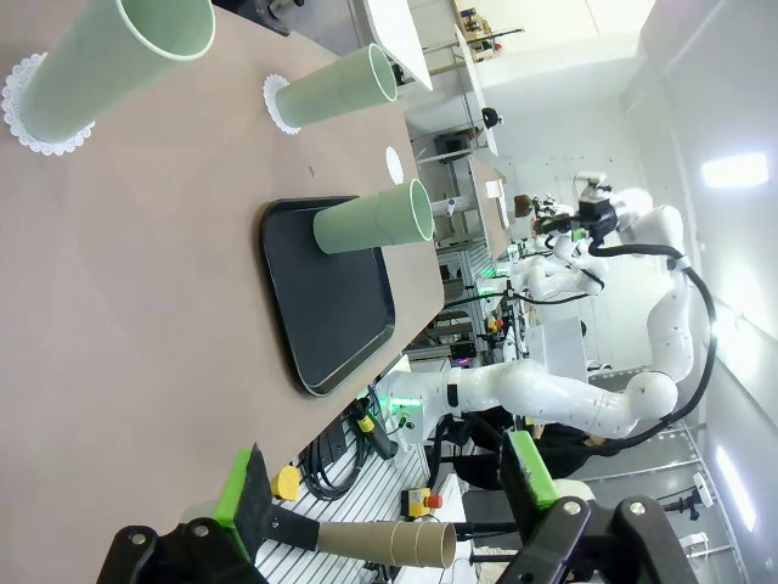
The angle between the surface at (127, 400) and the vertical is 90°.
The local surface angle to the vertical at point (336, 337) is 89°.
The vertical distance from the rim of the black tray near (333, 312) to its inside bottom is 0.4 inches.
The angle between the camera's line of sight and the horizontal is 22°.
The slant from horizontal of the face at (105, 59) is 86°.
